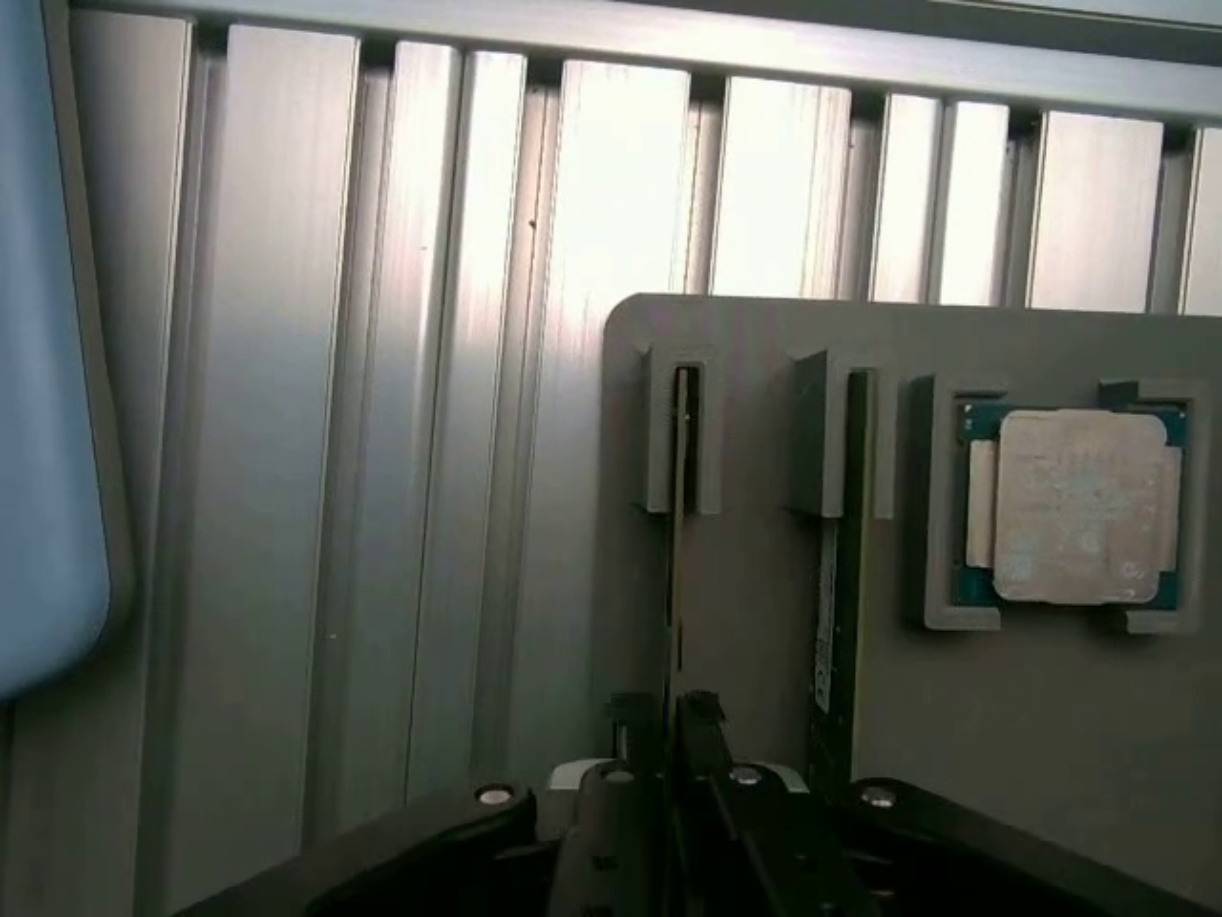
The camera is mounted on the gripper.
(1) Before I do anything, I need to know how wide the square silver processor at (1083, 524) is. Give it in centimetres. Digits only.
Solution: 4.8
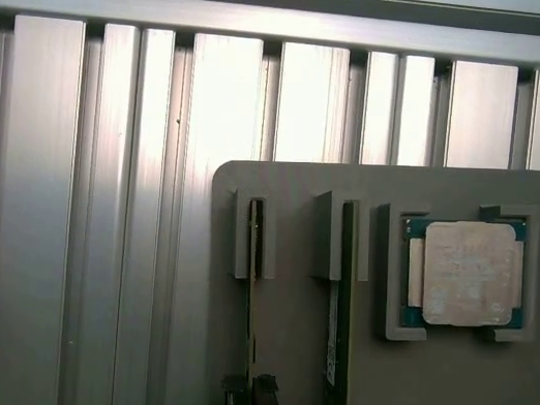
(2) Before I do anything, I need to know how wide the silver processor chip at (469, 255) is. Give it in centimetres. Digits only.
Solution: 3.8
